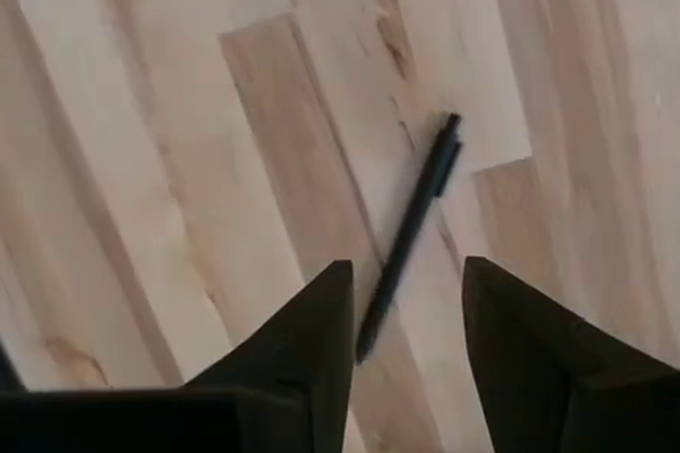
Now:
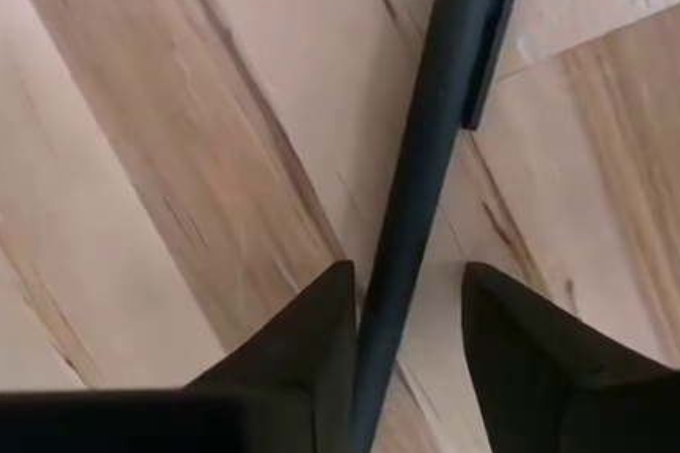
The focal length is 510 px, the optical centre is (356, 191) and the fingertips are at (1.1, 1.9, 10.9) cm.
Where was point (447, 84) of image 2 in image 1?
[434, 180]
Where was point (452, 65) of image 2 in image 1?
[436, 173]
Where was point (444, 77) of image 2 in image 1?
[433, 177]
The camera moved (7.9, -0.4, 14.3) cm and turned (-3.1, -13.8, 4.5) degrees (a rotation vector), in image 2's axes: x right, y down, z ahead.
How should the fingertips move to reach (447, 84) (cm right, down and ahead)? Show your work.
Same point in image 1: (434, 180)
Lens distortion: small
Corrected for the turn = (434, 180) rotated by (3.1, 13.8, -4.5) degrees = (565, 139)
Parallax in x = 565 − 447 = 118 px
Pixels from centre = 565 − 356 = 209 px
Depth = (focal length × move right − pixels from centre × move ahead) / parallax = (510 × 7.9 − 209 × 14.3) / 118 = (4029 − 2988.7) / 118 = 1040.3 / 118 = 8.8 cm
Right of the camera = (x − centre x) × depth / focal length = (447 − 356) × 8.8 / 510 = 1.6 cm
Down from the camera = (y − centre y) × depth / focal length = (84 − 191) × 8.8 / 510 = -1.8 cm
From the fingertips = (right, down, depth) − fingertips = (1.6, -1.8, 8.8) − (1.1, 1.9, 10.9) = (0.5, -3.7, -2.1) cm
Between the fingers? no
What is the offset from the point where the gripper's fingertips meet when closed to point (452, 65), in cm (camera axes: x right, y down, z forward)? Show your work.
Same point in image 1: (436, 173)
Lens distortion: small
Corrected for the turn = (436, 173) rotated by (3.1, 13.8, -4.5) degrees = (567, 131)
Parallax in x = 567 − 452 = 115 px
Pixels from centre = 567 − 356 = 211 px
Depth = (focal length × move right − pixels from centre × move ahead) / parallax = (510 × 7.9 − 211 × 14.3) / 115 = (4029 − 3017.3) / 115 = 1011.7 / 115 = 8.8 cm
Right of the camera = (x − centre x) × depth / focal length = (452 − 356) × 8.8 / 510 = 1.7 cm
Down from the camera = (y − centre y) × depth / focal length = (65 − 191) × 8.8 / 510 = -2.2 cm
From the fingertips = (right, down, depth) − fingertips = (1.7, -2.2, 8.8) − (1.1, 1.9, 10.9) = (0.6, -4.1, -2.1) cm
Between the fingers? no
